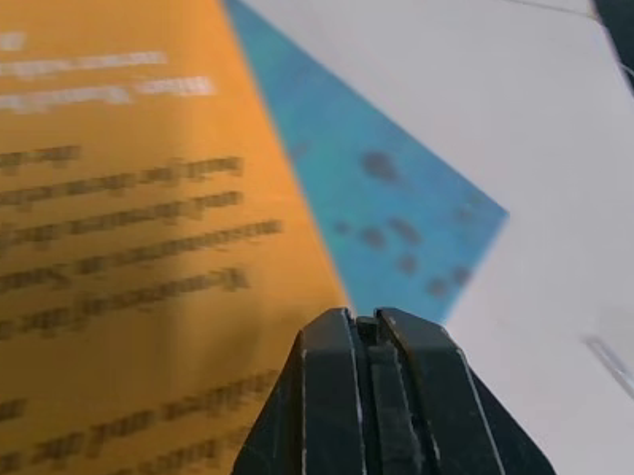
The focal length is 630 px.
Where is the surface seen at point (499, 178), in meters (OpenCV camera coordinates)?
(0.073, -0.023, 0.253)

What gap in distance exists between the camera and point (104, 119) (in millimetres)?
119

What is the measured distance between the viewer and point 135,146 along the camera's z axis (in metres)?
0.118

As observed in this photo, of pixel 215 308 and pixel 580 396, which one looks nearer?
pixel 215 308

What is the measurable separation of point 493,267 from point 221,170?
136mm

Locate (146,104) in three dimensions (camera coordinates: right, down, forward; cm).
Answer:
(-3.4, -2.6, 12.4)

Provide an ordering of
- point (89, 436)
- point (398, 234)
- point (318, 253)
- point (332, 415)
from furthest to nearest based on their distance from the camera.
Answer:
point (398, 234) → point (318, 253) → point (89, 436) → point (332, 415)

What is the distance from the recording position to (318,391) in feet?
0.225

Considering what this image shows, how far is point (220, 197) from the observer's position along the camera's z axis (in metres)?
0.119

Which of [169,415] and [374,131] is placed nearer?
[169,415]

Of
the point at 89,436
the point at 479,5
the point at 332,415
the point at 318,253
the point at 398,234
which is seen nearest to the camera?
the point at 332,415

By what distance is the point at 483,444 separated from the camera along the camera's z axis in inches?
2.52

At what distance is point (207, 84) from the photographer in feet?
0.439

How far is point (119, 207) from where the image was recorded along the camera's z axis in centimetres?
11.1

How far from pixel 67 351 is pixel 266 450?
0.150 ft

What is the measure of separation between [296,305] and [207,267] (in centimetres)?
1.8

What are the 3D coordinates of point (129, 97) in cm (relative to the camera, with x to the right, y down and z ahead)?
(-3.7, -2.7, 12.3)

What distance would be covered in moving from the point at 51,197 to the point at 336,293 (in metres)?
0.055

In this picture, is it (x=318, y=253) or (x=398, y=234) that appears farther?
(x=398, y=234)

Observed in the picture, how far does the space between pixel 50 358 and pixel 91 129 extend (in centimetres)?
4.5

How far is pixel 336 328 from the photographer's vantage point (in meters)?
0.084

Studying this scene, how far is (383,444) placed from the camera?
0.211 ft

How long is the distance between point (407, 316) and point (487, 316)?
13.6cm
